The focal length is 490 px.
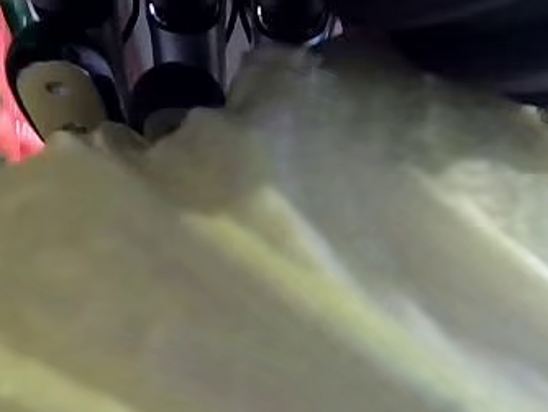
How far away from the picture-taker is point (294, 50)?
0.315 ft

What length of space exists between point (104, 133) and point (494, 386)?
75 millimetres

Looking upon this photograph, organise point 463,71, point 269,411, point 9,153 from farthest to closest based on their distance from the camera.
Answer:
point 9,153, point 463,71, point 269,411

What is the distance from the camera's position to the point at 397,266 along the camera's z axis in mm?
73

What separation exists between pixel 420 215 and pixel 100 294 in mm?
47

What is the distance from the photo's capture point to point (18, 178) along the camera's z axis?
87 millimetres

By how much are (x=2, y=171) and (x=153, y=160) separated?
28 mm

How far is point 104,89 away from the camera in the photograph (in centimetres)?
10.3

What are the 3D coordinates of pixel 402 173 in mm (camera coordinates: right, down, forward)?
(20, -5, 77)

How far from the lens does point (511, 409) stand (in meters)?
0.06

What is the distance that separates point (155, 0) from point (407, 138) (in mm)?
52

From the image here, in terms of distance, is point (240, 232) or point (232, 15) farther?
point (232, 15)

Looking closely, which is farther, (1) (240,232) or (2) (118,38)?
(2) (118,38)

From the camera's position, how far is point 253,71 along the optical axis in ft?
0.31

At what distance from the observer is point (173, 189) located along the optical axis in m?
0.08

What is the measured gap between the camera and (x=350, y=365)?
2.46 inches

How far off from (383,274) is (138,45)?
0.07 metres

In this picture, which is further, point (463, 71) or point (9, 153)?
point (9, 153)

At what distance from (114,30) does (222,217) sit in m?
0.05

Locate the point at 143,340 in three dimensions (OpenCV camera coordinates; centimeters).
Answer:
(-1.7, 1.7, 6.5)

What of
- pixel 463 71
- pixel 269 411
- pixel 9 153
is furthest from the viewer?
pixel 9 153

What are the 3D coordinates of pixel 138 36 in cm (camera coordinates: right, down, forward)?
(-2.6, -3.3, 10.0)

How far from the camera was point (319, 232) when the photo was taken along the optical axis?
0.239ft
